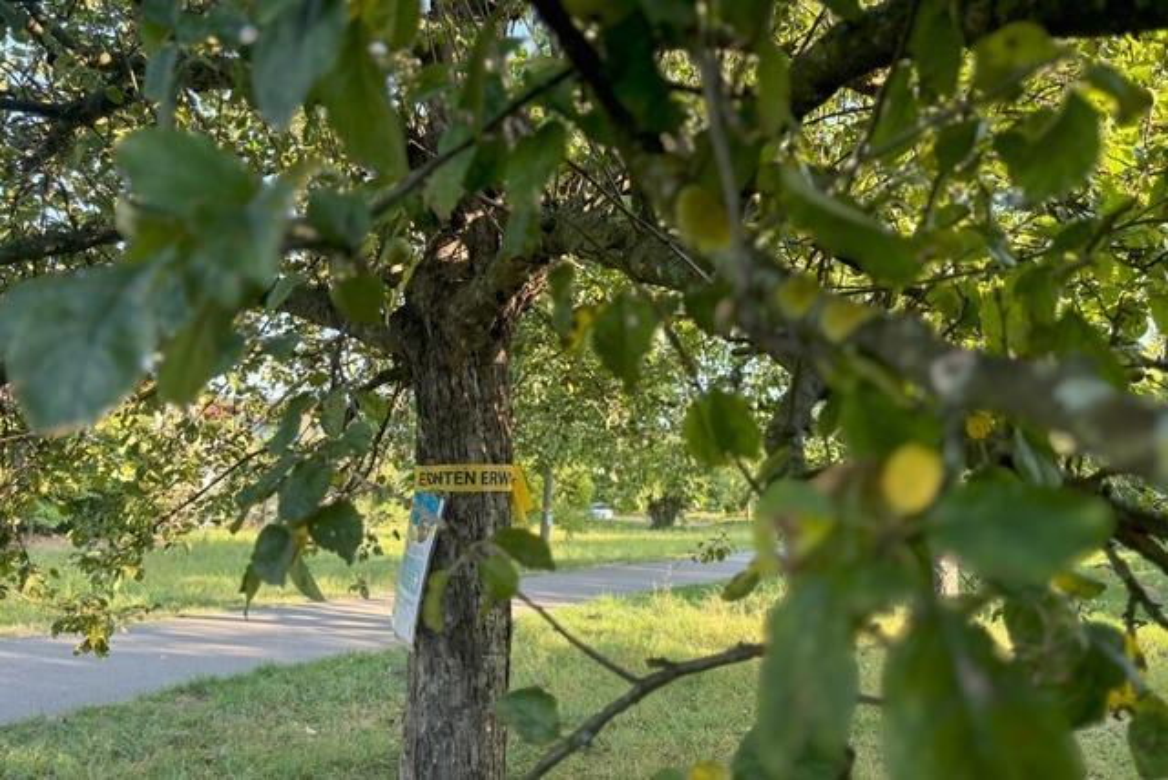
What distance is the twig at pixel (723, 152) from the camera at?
Around 82.9 cm
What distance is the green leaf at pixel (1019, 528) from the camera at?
Around 72.2 cm
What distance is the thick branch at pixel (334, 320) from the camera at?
Around 371.9 cm
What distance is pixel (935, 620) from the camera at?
Around 74.3 cm
